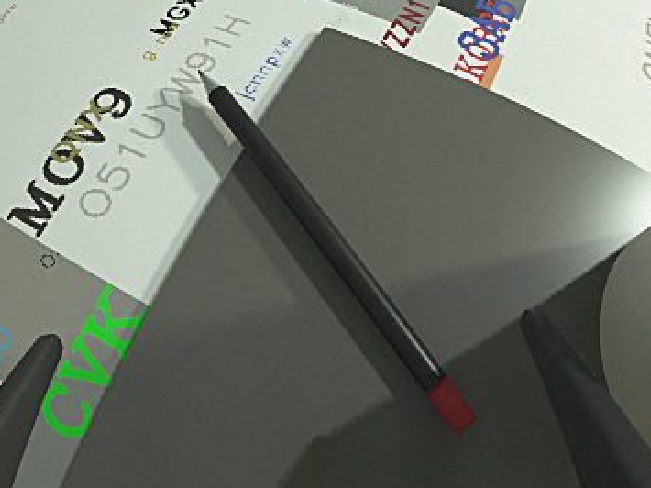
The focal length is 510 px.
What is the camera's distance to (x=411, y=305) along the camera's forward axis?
14.1 centimetres

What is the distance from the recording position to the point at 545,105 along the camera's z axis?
0.174 meters

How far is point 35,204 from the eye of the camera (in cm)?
15.2

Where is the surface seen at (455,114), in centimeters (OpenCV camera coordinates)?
(4.4, -4.4, 16.6)

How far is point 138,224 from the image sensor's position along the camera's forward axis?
150 mm

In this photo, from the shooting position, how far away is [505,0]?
19.6 cm

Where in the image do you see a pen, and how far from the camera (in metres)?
[343, 259], 0.137 metres

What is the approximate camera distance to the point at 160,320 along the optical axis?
13.6cm

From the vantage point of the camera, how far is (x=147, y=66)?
17.4cm

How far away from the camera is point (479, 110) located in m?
0.168
